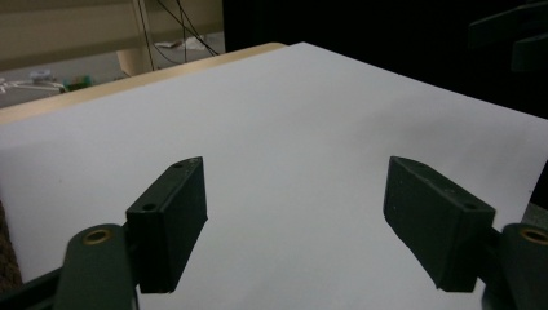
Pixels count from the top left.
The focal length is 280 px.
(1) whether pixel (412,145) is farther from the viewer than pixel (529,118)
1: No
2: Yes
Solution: 1
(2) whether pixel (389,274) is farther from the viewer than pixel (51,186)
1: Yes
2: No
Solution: 2
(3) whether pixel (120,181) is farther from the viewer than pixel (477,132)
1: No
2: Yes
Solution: 1
